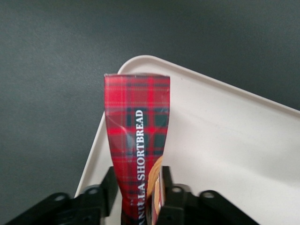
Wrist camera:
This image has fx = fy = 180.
- Is the red cookie box at (x=137, y=140) at a distance of less than 5 cm from the tips of the gripper fingers? Format: JSON
- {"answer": false}
